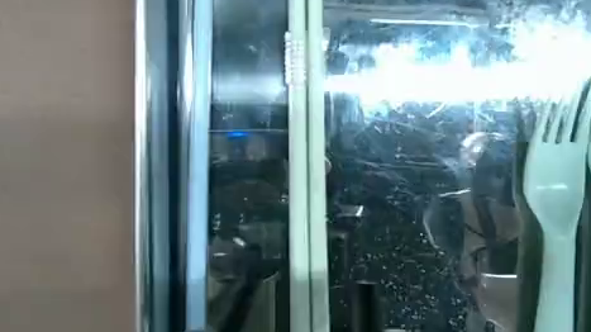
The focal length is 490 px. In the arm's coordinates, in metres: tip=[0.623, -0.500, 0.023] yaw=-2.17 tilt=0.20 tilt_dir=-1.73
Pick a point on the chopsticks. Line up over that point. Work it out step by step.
Chopsticks: at (305, 217)
Going straight down, the gripper lands at: (304, 289)
Gap right in the picture ≈ 0.001 m
Gap up in the picture ≈ 0.026 m
Picture right, in the arm's axes = (cos(yaw), sin(yaw)) = (cos(-2.17), sin(-2.17)) = (-0.564, -0.826)
Picture up, in the arm's axes = (-sin(yaw), cos(yaw)) = (0.826, -0.564)
Move = gap right × picture right + gap up × picture up = 0.001 × (-0.564, -0.826) + 0.026 × (0.826, -0.564) = (0.021, -0.015) m
Target = tip + move = (0.623, -0.500) + (0.021, -0.015) = (0.644, -0.515) m
Length of the move = √(0.021² + (-0.015)²) = 0.026 m
Lined up to begin with (within 0.02 m)? 0.026 ≥ 0.02, so no
